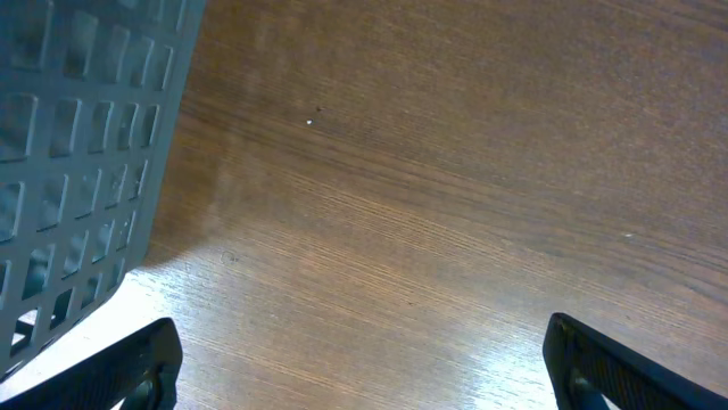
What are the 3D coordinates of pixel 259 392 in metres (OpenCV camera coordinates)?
(-0.092, 0.162, 0.319)

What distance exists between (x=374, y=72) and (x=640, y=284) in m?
0.25

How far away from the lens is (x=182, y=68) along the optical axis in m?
0.26

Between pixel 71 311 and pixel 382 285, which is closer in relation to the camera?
pixel 71 311

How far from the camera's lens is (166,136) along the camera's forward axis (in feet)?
0.90

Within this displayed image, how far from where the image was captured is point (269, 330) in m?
0.31

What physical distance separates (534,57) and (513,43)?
17mm

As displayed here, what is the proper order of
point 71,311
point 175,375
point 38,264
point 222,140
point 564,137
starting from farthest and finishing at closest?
point 222,140, point 564,137, point 71,311, point 38,264, point 175,375

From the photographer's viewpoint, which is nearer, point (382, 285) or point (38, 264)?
point (38, 264)

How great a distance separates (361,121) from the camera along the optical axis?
270 mm

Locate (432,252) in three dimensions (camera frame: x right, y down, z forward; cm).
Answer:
(5.1, 3.5, 28.3)

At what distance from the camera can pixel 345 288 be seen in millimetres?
295

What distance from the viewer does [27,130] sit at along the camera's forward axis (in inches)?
5.68

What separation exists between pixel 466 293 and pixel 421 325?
0.04 metres

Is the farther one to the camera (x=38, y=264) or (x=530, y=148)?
(x=530, y=148)

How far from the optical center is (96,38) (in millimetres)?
162

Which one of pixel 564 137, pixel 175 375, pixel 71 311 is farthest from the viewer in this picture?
pixel 564 137

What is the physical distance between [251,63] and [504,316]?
270 millimetres

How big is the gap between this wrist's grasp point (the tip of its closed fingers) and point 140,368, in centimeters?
5.1

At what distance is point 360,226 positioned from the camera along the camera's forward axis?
28.4 cm

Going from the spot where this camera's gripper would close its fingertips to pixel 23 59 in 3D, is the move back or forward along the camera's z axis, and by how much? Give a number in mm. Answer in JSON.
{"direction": "forward", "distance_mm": 37}

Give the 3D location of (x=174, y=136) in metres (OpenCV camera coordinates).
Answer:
(-0.147, -0.054, 0.283)

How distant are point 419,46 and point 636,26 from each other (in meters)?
0.14

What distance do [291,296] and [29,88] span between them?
211 mm

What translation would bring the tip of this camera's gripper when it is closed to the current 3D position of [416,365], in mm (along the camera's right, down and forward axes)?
(43, 96, 206)

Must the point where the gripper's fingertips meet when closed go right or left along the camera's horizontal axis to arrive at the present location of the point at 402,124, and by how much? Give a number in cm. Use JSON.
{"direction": "right", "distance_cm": 2.7}

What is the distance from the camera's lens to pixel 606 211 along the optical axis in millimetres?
266
